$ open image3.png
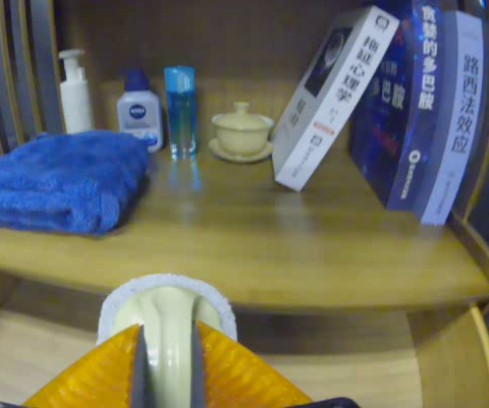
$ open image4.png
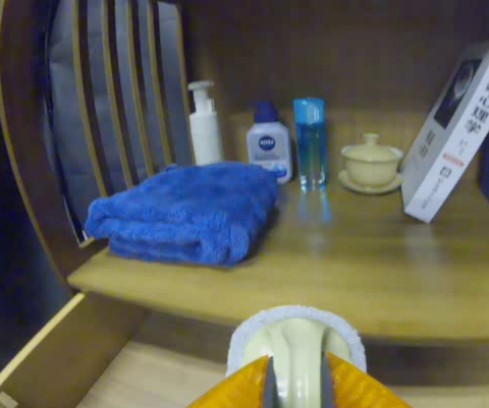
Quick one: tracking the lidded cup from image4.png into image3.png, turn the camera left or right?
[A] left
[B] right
A
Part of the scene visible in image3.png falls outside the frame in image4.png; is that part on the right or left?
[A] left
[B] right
B
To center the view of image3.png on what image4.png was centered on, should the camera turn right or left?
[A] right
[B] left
B
